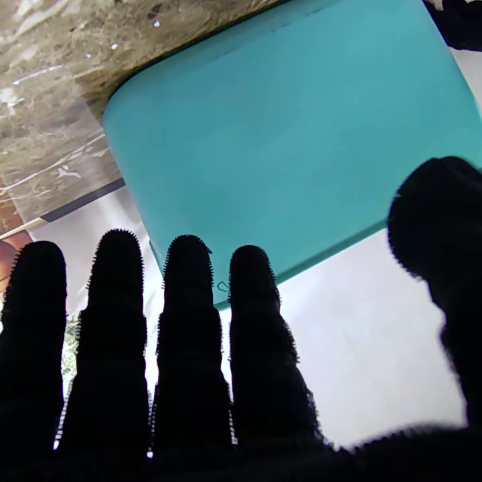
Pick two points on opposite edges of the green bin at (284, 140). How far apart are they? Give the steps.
Real span ~ 22.4 cm
Edge pixels: (140, 214), (449, 50)
Apparent span = sqrt((449 - 140)**2 + (214 - 50)**2) = 350 px
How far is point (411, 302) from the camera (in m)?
0.644
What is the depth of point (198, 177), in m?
0.212
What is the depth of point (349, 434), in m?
0.628
